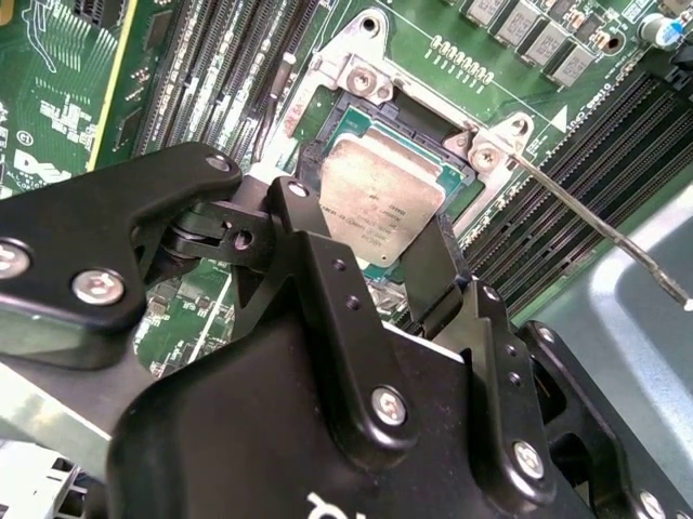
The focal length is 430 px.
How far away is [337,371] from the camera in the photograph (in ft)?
0.222

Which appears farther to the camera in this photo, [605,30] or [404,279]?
[404,279]

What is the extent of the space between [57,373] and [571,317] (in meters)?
0.168

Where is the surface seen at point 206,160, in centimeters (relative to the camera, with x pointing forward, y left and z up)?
(10.5, 3.4, 2.4)

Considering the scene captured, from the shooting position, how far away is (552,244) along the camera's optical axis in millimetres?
160

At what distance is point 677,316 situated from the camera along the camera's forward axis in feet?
0.441

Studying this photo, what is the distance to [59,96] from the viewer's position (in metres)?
0.135

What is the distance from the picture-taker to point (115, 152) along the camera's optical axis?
0.124 meters

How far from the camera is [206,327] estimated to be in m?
0.194

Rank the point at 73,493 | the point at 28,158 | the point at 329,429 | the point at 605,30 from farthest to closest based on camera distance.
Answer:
the point at 73,493, the point at 28,158, the point at 605,30, the point at 329,429

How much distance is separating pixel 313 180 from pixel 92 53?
0.076 meters

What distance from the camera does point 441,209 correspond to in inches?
5.90

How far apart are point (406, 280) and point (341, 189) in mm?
41

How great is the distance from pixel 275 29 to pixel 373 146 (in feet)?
0.142

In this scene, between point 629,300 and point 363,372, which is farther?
point 629,300

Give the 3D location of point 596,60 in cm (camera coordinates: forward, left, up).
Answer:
(12.4, -7.4, 5.8)

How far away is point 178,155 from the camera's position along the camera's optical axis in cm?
10.0

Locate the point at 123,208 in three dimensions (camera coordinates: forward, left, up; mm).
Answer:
(77, 40, 9)

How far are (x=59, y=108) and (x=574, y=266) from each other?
7.51 inches

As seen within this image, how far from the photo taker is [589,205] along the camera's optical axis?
5.89 inches

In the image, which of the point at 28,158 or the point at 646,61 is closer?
the point at 646,61

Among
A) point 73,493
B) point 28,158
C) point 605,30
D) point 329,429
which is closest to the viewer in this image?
point 329,429

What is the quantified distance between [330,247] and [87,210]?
0.152ft
